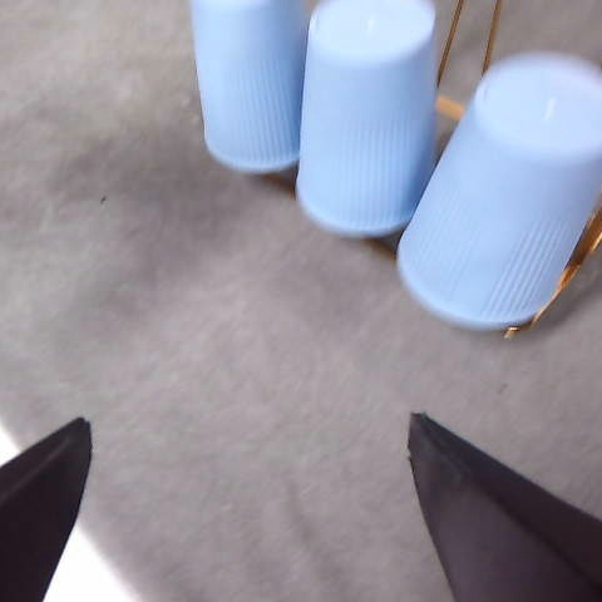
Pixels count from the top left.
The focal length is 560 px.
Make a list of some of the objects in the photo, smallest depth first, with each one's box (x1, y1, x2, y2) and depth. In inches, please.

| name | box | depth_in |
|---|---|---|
| light blue plastic cup | [297, 0, 436, 236] | 10.5 |
| light blue plastic cup | [191, 0, 309, 173] | 11.6 |

